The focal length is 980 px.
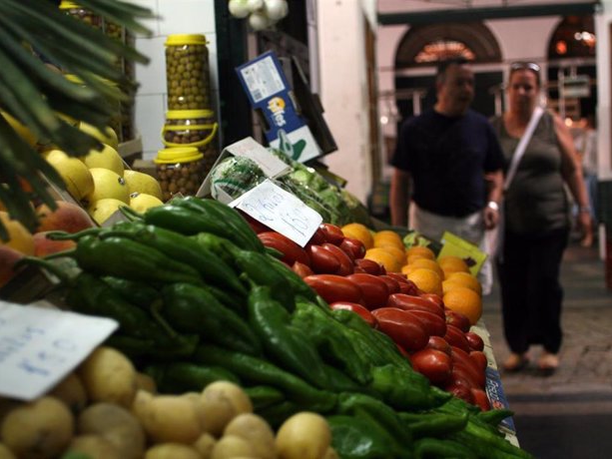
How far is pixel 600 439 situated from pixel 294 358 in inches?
144

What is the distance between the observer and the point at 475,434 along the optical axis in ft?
6.48

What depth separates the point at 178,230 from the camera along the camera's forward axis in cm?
188

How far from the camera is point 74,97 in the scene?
4.53 feet

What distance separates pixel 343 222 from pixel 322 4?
613 cm

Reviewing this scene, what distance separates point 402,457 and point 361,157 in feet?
27.8

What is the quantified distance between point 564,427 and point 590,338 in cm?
243

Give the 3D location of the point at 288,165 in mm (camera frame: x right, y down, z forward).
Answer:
(-70, -251, 3827)

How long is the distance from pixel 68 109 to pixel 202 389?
1.56 feet

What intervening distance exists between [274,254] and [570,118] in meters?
16.7

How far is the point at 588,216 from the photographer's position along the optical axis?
6.42 metres

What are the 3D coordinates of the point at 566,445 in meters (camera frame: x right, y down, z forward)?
(1.29, 1.07, 4.84)

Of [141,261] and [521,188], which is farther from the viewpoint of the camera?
[521,188]

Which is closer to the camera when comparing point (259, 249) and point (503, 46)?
point (259, 249)

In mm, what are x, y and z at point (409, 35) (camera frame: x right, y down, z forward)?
(2049, -3832, 19381)

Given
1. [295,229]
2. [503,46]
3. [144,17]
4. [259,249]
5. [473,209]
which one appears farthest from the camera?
[503,46]

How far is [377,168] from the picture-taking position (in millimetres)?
14402

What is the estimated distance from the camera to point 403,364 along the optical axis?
81.2 inches

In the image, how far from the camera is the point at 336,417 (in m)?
1.62

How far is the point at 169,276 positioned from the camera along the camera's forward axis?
1.65 m

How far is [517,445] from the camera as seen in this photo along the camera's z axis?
218 cm

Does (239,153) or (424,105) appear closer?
(239,153)

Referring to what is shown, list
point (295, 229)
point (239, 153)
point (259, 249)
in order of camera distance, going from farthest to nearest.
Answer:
point (239, 153)
point (295, 229)
point (259, 249)
